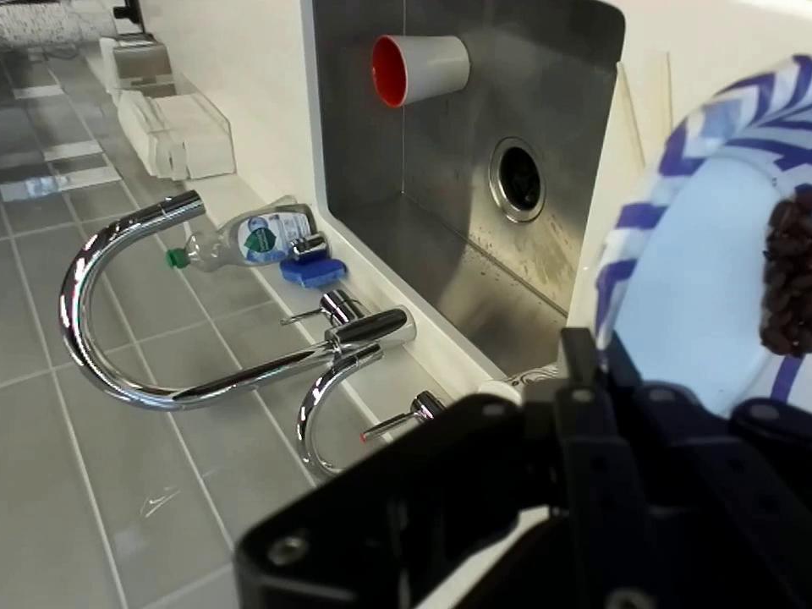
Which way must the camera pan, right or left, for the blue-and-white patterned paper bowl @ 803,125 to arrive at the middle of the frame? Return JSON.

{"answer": "right"}

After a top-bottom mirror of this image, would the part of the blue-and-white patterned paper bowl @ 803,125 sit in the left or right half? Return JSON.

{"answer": "right"}

